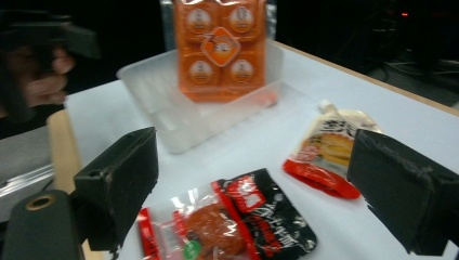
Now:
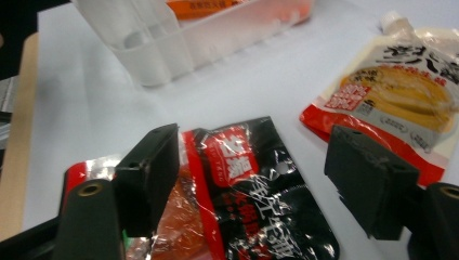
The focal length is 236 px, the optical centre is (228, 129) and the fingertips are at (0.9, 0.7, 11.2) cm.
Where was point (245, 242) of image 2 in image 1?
[265, 241]
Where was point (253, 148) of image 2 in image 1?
[259, 188]
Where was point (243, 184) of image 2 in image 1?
[257, 209]
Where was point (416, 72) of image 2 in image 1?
[341, 136]
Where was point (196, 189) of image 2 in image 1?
[231, 215]
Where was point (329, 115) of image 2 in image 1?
[299, 164]
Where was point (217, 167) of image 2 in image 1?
[238, 201]
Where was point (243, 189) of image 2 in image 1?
[258, 212]
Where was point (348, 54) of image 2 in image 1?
[303, 126]
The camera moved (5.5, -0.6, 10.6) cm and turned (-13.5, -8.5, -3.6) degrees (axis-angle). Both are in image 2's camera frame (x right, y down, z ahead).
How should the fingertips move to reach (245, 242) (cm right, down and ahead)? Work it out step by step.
In image 1: (265, 241)
Lens distortion: small
Without the rotation = (265, 241) rotated by (13.5, 8.5, 3.6) degrees = (292, 184)
Disparity in y = 184 - 242 = -58 px
Pixels from centre = 184 - 129 = 55 px
Depth = (focal length * move down - pixels from centre * move ahead) / disparity = (236 * (-0.6) - 55 * 10.6) / (-58) = (-141.6 - 583) / (-58) = -724.6 / (-58) = 12.5 cm
Right of the camera = (x - centre x) * depth / focal length = (245 - 228) * 12.5 / 236 = 0.9 cm
Down from the camera = (y - centre y) * depth / focal length = (242 - 129) * 12.5 / 236 = 6.0 cm
Offset = (right, down, depth) - fingertips = (0.9, 6.0, 12.5) - (0.9, 0.7, 11.2) = (0.0, 5.3, 1.3) cm
If I closed now, would that point be between the fingertips? no
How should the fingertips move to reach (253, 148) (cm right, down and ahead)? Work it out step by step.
In image 1: (259, 188)
Lens distortion: small
Without the rotation = (259, 188) rotated by (13.5, 8.5, 3.6) degrees = (292, 135)
Disparity in x = 292 - 253 = 39 px
Pixels from centre = 292 - 228 = 64 px
Depth = (focal length * move right - pixels from centre * move ahead) / disparity = (236 * 5.5 - 64 * 10.6) / 39 = (1298 - 678.4) / 39 = 619.6 / 39 = 15.9 cm
Right of the camera = (x - centre x) * depth / focal length = (253 - 228) * 15.9 / 236 = 1.7 cm
Down from the camera = (y - centre y) * depth / focal length = (148 - 129) * 15.9 / 236 = 1.3 cm
Offset = (right, down, depth) - fingertips = (1.7, 1.3, 15.9) - (0.9, 0.7, 11.2) = (0.8, 0.6, 4.7) cm
If I closed now, would that point be between the fingertips? no
